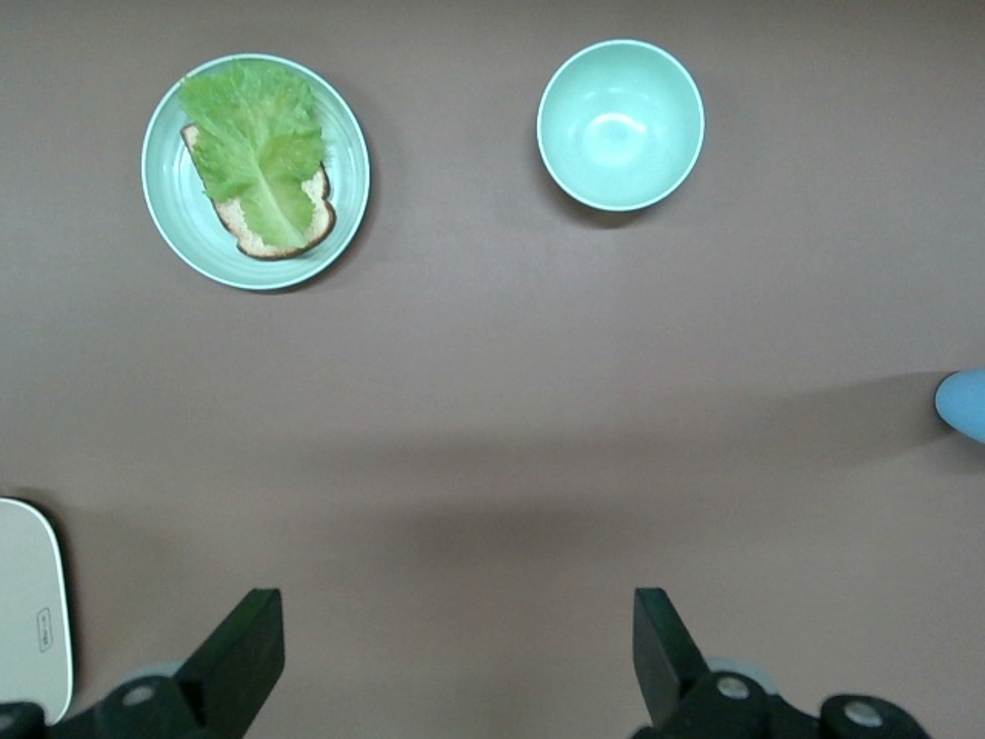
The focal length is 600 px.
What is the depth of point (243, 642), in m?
0.128
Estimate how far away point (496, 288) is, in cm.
55.2
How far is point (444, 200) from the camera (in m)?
0.545
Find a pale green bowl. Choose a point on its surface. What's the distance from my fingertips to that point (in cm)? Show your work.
Where the fingertips would meet: pixel (459, 601), depth ≈ 16.4 cm
Pale green bowl: pixel (621, 116), depth ≈ 52.0 cm
Forward = object depth - fingertip depth = 52.0 - 16.4 = 35.6 cm
Right of the fingertips ≈ 11.9 cm
Down from the fingertips ≈ -29.0 cm
Straight-line distance = √(forward² + right² + down²) = √(35.6² + 11.9² + (-29.0)²) = 47.4 cm
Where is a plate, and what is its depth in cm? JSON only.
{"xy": [182, 211], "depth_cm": 53.5}
